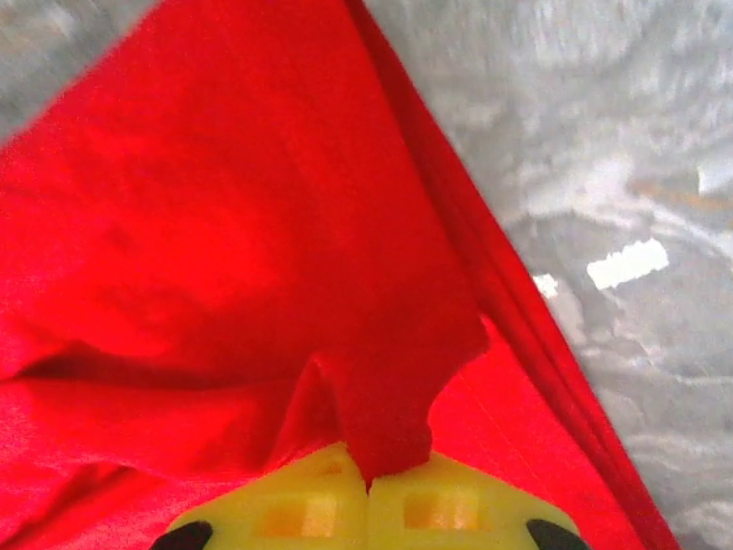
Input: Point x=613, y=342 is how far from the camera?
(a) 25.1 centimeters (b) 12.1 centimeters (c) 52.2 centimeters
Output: b
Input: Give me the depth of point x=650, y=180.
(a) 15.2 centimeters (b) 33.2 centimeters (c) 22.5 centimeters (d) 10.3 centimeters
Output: d
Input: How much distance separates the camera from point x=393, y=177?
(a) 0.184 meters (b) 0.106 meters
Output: b
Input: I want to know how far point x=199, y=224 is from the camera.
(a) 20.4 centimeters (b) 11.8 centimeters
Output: b
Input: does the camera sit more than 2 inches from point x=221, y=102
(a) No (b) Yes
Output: b
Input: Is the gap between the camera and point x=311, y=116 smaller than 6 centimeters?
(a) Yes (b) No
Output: b
